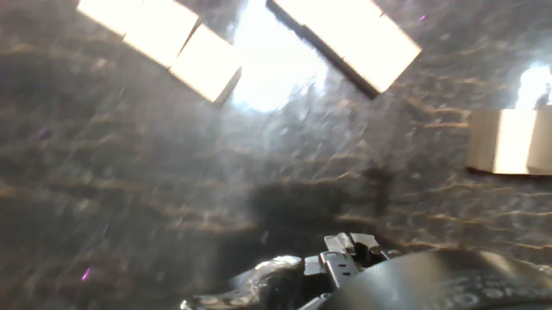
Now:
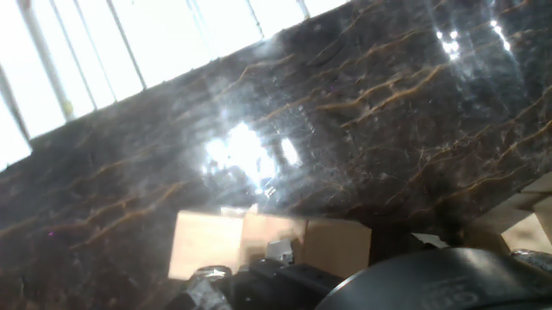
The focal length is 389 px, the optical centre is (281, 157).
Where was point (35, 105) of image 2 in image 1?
out of view
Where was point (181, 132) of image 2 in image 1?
out of view
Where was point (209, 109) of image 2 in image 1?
out of view
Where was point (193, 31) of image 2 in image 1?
out of view
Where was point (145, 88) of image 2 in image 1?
out of view
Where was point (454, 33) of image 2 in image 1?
out of view
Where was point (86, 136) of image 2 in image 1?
out of view
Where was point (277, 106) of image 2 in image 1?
out of view
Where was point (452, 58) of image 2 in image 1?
out of view
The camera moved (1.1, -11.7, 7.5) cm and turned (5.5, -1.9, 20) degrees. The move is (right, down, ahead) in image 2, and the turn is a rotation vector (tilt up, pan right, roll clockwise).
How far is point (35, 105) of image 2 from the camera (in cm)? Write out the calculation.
Match in image 1: out of view, so can't triangulate
Depth: about 34.6 cm
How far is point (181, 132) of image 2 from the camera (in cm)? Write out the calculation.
Match in image 1: out of view, so can't triangulate
Depth: about 34.7 cm
